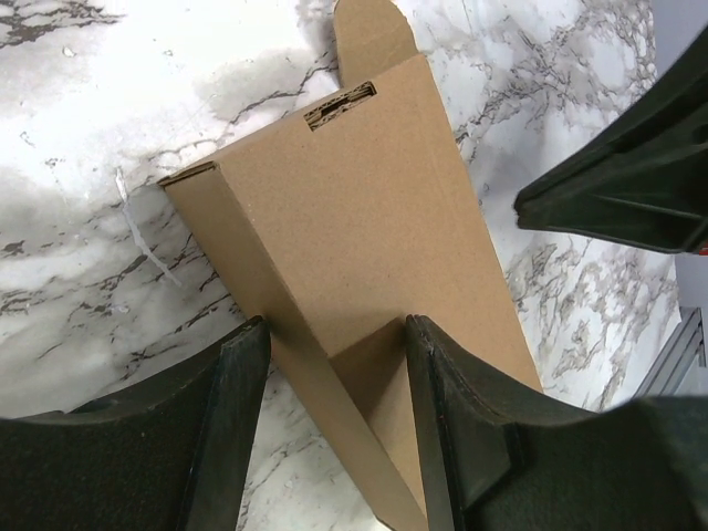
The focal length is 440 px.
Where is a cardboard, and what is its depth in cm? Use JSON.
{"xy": [337, 221], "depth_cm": 12.9}
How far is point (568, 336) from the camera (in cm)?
34.8
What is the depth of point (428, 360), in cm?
10.3
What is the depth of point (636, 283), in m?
0.450
